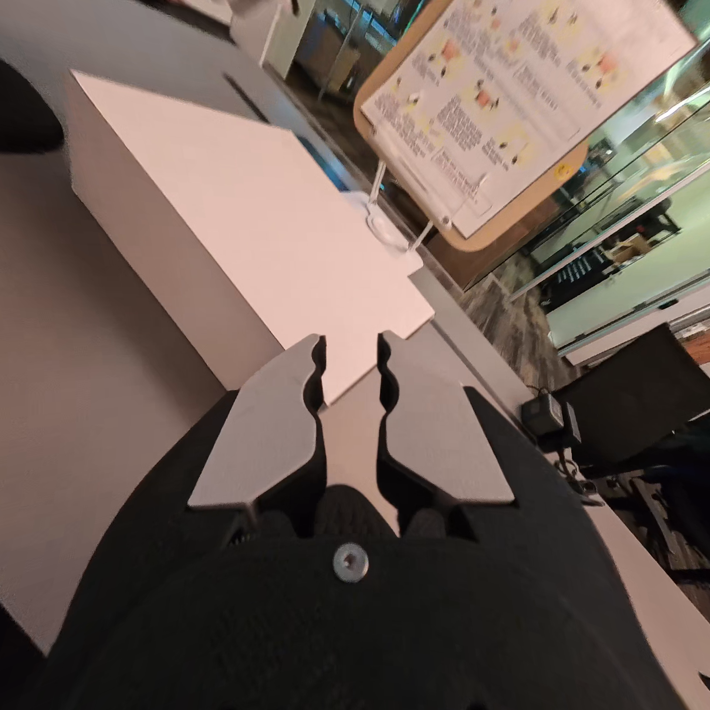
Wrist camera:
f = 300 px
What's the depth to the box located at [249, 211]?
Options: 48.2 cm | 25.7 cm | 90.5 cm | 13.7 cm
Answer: 25.7 cm
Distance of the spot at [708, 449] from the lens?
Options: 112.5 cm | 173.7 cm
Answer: 173.7 cm
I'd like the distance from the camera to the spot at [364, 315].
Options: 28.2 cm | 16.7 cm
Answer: 28.2 cm
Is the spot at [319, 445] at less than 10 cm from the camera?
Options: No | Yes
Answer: Yes
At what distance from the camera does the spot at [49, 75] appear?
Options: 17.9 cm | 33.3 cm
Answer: 33.3 cm
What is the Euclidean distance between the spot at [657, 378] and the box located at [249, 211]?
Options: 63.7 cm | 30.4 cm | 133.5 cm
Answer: 133.5 cm
